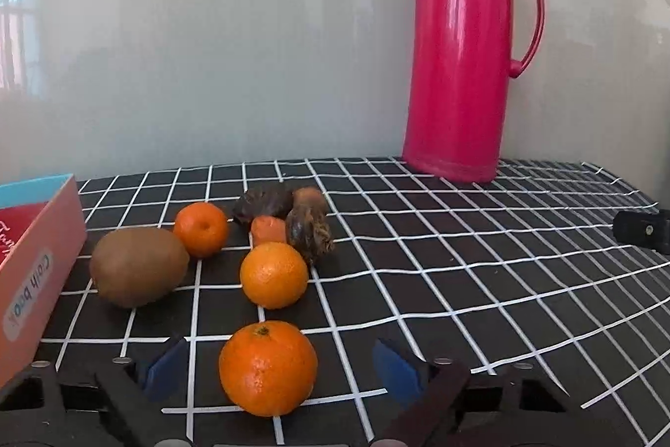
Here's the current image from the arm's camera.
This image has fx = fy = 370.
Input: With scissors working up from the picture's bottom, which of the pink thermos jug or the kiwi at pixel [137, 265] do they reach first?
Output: the kiwi
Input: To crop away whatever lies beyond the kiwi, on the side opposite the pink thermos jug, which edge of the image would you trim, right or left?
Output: left
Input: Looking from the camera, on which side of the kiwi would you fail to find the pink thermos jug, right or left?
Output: left
